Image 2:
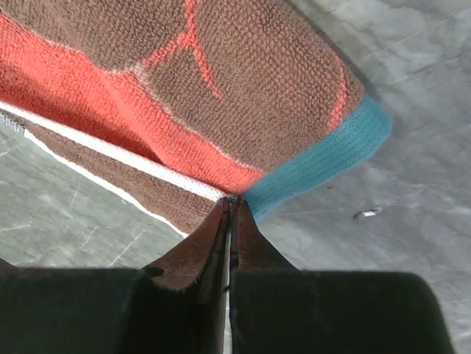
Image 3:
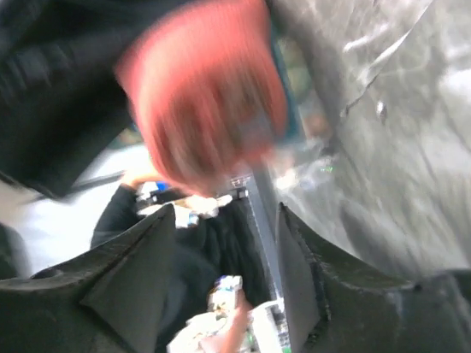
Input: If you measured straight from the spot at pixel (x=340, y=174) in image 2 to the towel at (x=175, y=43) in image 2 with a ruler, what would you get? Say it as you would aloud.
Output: Eight centimetres.
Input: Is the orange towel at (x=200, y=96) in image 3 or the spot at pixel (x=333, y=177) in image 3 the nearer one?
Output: The orange towel at (x=200, y=96) in image 3.
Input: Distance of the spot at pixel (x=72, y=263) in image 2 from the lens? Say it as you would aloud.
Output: Twenty-six centimetres.
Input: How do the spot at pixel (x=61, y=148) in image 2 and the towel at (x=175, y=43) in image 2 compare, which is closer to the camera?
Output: The towel at (x=175, y=43) in image 2.
